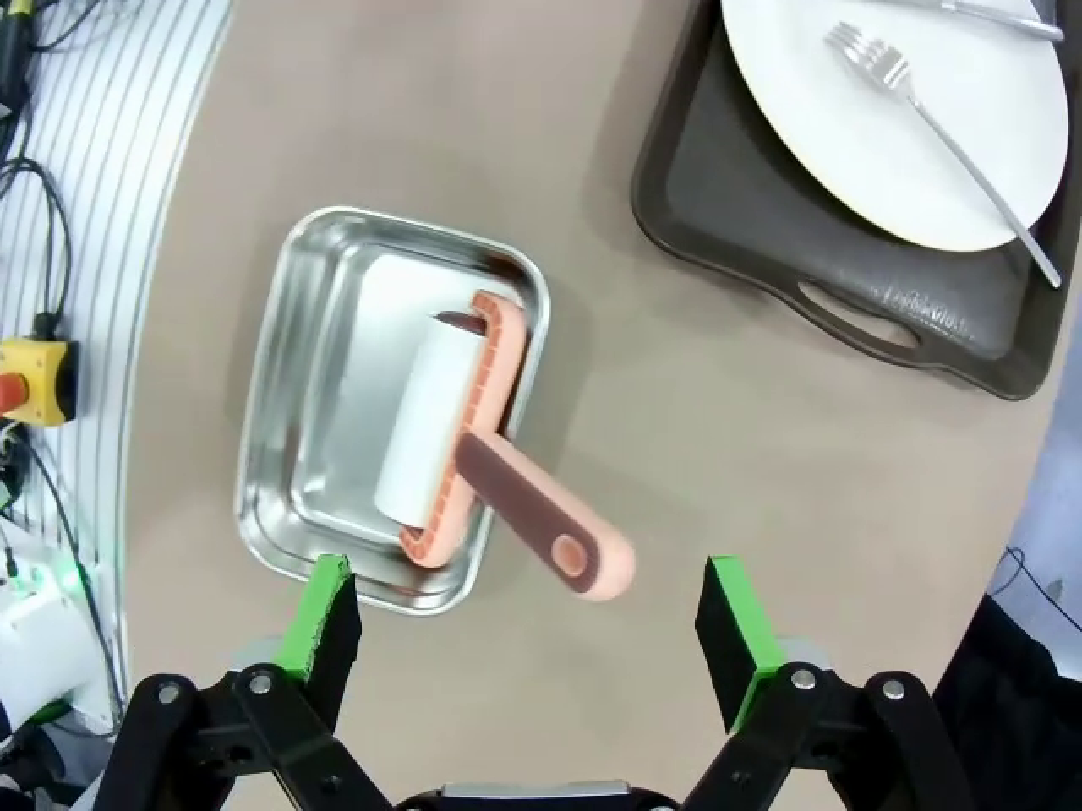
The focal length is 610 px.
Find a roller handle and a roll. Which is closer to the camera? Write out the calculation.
Roller handle: pixel (587, 553), depth ≈ 18.8 cm
Roll: pixel (448, 353), depth ≈ 27.6 cm
Depths: 18.8 < 27.6
Answer: roller handle
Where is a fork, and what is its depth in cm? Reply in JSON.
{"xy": [881, 63], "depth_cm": 26.7}
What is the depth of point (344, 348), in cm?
32.2
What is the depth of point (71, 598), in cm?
50.9
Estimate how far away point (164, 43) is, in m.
0.420
